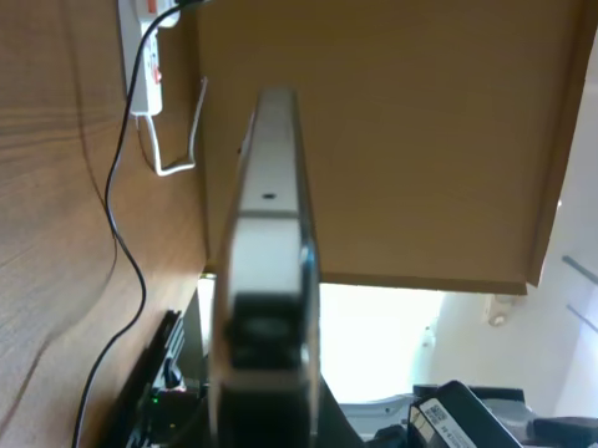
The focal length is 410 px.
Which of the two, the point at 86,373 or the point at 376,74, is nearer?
the point at 86,373

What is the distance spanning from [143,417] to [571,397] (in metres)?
3.363

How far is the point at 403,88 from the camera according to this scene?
33.02 inches

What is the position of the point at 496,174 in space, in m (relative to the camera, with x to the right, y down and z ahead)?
(0.427, -0.107, 0.897)

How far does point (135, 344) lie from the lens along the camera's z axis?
517mm

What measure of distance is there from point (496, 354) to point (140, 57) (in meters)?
3.076

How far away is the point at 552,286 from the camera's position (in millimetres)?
2667

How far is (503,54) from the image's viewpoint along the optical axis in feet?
2.692

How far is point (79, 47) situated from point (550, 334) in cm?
320.7

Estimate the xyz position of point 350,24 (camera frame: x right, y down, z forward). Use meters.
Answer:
(0.101, -0.394, 0.802)

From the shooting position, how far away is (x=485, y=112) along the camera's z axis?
0.854 metres

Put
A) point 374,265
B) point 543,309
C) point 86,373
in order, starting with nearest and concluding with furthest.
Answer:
1. point 86,373
2. point 374,265
3. point 543,309

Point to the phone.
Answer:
(268, 213)

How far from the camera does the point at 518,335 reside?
2809 millimetres

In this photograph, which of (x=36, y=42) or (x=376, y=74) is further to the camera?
(x=376, y=74)

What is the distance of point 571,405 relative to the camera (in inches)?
115.64

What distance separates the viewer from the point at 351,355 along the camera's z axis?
287.8cm

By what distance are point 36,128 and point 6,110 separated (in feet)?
0.109
